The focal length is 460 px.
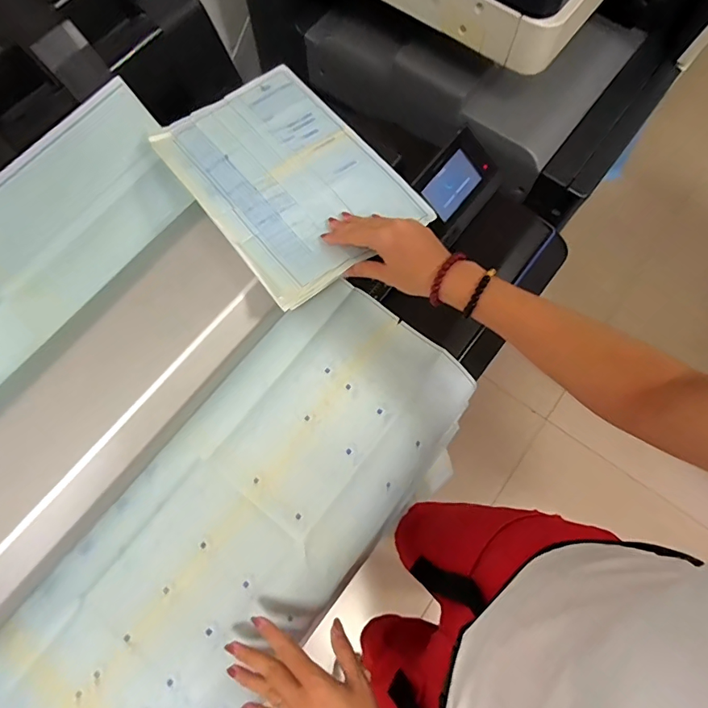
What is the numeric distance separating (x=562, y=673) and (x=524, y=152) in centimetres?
73.5

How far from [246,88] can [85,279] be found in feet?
1.11

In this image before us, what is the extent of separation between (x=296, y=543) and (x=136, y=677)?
0.22 m

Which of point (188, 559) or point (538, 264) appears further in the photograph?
point (538, 264)

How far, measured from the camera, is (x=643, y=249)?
6.423ft

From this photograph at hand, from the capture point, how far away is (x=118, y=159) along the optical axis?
0.62m

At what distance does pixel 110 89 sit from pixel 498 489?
138.7 centimetres

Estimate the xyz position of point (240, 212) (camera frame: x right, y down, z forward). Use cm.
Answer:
(-13.5, -16.8, 54.8)

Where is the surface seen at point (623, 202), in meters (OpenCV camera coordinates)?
(1.114, -0.624, 1.902)

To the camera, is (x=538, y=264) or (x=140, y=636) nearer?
(x=140, y=636)

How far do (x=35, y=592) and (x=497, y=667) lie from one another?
19.81 inches

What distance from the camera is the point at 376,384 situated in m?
0.59

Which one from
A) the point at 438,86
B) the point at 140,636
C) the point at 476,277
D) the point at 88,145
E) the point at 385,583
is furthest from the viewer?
the point at 385,583

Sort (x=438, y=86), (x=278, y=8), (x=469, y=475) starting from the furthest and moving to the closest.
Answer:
(x=469, y=475) > (x=278, y=8) > (x=438, y=86)

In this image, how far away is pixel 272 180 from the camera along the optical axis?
562 millimetres

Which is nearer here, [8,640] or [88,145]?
[8,640]

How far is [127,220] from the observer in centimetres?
65.1

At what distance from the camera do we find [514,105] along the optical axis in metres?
0.80

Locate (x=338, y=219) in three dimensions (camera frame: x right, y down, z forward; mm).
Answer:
(-19, -161, 551)

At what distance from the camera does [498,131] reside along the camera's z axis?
0.78m

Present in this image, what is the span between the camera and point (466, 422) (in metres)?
1.45

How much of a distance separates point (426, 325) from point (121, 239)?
17.55 inches

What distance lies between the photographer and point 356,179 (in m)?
0.57
